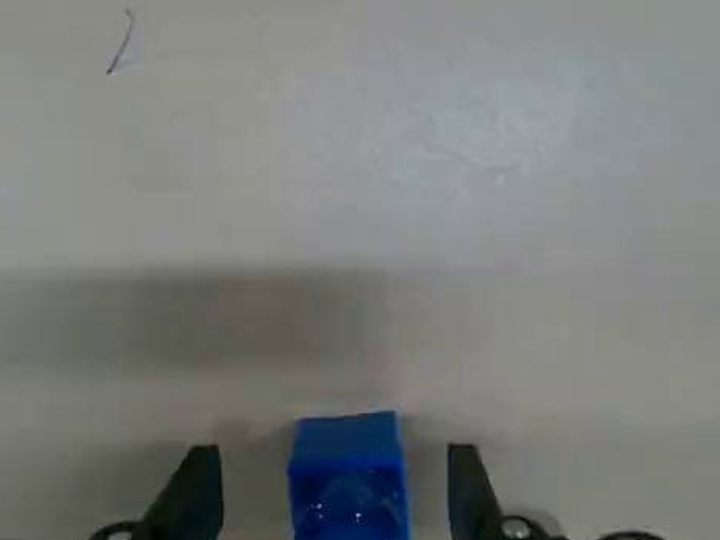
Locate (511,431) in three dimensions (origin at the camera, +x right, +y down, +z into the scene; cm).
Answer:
(4.8, 5.1, 19.1)

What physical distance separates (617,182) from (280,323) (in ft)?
0.370

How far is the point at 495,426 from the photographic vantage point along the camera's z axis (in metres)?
0.191

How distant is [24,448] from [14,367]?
0.084 ft

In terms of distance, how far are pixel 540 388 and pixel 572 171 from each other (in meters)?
0.068

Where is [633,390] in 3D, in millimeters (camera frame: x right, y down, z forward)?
(86, 38, 190)

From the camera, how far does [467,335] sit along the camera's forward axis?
188 mm

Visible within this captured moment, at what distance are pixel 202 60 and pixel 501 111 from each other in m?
0.092

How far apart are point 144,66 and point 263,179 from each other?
0.049 m

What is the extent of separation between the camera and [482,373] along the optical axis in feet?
0.621

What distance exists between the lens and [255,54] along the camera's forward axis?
181 millimetres

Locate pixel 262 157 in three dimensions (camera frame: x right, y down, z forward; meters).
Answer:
(-0.030, -0.034, 0.184)

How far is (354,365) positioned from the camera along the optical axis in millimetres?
189

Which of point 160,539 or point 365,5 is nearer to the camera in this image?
point 160,539

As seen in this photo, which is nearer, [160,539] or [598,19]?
[160,539]

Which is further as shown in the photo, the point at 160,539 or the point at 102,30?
the point at 102,30

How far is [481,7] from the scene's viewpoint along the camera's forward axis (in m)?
0.181

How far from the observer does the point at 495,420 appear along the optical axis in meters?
0.190

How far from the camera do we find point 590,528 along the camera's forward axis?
0.194 metres

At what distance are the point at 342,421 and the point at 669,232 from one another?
11.6 cm

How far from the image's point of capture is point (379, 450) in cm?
15.3
